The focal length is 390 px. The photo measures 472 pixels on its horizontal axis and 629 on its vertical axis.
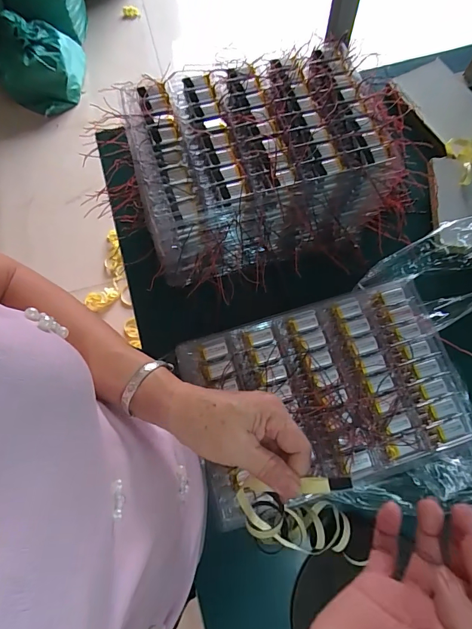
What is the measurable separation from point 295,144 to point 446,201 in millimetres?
317

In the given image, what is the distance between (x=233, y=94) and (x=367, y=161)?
0.20 meters

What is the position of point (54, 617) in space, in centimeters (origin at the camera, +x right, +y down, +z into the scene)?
(-8.4, 14.0, 18.5)

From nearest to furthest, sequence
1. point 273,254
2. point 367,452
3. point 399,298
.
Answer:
1. point 367,452
2. point 399,298
3. point 273,254

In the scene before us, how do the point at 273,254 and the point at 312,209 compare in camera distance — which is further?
the point at 273,254

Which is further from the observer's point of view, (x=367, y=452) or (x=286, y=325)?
(x=286, y=325)

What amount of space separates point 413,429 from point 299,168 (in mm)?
337

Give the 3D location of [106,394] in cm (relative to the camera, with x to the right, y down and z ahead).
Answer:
(-10.6, 6.5, 32.1)

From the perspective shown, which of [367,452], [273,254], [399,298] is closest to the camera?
[367,452]

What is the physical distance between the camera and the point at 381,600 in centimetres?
23.7

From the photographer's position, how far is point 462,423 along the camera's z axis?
1.512 ft

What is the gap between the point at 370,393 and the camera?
469 mm

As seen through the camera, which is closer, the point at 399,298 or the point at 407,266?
the point at 399,298

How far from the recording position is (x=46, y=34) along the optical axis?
2.00 metres

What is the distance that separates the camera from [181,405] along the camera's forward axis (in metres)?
0.30

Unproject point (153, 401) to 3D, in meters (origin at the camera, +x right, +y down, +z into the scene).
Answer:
(-0.064, 0.068, 0.307)

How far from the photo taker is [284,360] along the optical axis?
48.0 centimetres

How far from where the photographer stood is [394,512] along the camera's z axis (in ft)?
0.88

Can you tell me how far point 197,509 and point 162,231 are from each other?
30.4 cm

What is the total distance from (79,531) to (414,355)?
413mm

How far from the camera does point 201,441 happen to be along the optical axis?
0.30 m

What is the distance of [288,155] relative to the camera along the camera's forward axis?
0.46m

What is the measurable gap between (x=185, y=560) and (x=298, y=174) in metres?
0.42
